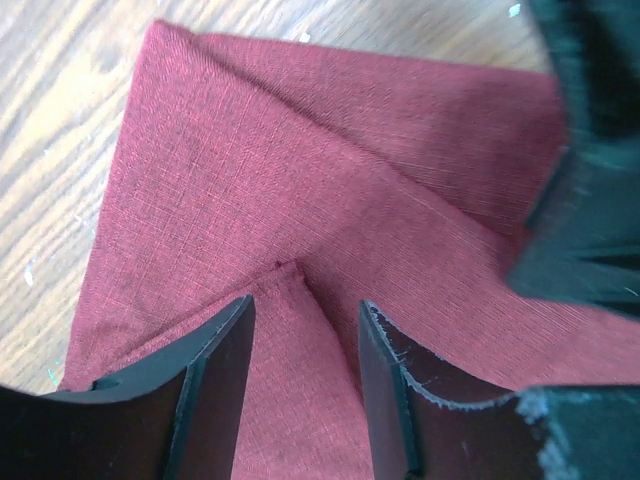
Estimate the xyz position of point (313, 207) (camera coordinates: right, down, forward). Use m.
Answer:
(-0.006, -0.016, 0.177)

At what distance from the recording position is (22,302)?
0.213 m

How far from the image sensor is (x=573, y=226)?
0.098 m

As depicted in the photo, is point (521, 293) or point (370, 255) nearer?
point (521, 293)

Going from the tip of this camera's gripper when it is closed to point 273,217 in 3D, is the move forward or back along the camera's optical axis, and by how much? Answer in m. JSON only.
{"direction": "forward", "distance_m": 0.033}

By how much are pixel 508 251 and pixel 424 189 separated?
0.043 m

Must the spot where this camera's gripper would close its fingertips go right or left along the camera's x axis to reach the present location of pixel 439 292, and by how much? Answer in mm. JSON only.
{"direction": "right", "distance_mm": 58}

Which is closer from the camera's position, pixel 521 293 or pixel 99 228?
pixel 521 293

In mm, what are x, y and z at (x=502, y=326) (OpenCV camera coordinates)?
(76, 36, 167)

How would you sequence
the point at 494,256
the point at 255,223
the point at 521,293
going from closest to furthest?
the point at 521,293
the point at 494,256
the point at 255,223

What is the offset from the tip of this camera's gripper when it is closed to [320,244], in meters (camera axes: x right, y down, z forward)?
(0.005, -0.024, 0.032)

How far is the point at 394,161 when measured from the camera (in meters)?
0.170

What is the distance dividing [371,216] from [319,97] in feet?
0.188

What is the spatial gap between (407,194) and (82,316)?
6.78 inches

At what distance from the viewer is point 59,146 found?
195 millimetres

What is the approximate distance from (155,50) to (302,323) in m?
0.142

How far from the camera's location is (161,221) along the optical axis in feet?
0.620

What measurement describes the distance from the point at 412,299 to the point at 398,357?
0.087 m

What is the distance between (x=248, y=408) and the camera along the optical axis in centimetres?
19.0

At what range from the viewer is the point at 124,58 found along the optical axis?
0.183 meters

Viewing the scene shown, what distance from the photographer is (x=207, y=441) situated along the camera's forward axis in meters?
0.090

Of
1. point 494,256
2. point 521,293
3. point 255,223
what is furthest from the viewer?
point 255,223

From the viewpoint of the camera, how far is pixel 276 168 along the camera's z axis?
7.01 inches

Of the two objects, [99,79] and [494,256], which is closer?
[494,256]

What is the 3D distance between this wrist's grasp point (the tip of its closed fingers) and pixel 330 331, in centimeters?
3.9

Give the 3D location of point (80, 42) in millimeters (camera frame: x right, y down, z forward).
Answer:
(-119, -97, 186)

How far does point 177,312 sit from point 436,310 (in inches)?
5.00
